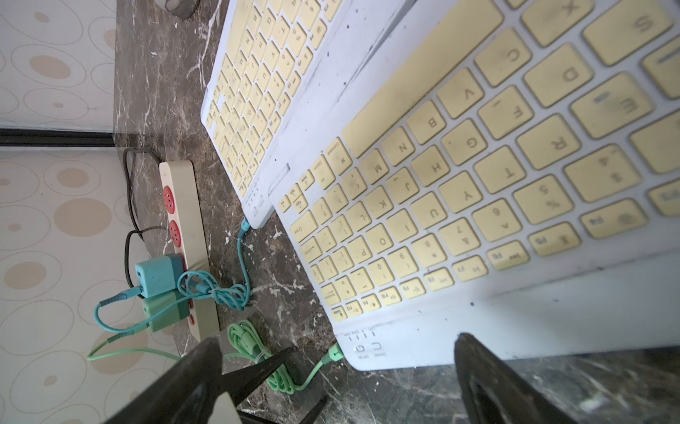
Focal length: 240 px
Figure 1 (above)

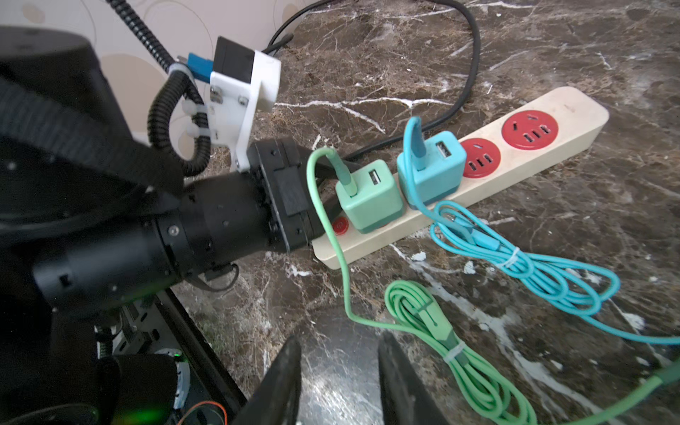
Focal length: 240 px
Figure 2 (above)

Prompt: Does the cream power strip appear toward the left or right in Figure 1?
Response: left

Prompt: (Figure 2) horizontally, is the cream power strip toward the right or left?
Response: right

